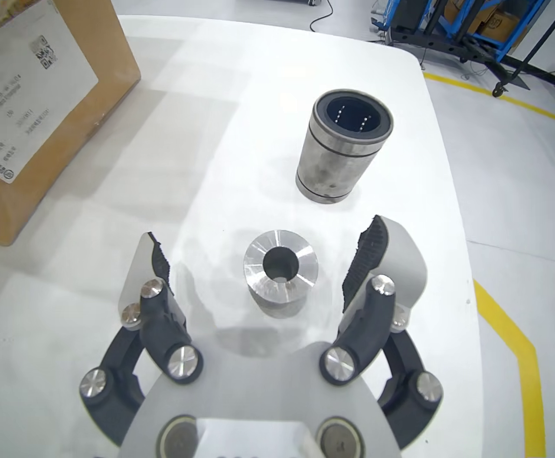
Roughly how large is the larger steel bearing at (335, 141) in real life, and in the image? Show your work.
Physical size ≈ 8.4 cm
Edges: (301, 192), (369, 94)
Size in pixels = √((369 − 301)² + (192 − 94)²) = 119 px
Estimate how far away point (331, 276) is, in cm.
15.0
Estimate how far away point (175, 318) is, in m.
0.077
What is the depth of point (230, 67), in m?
0.264
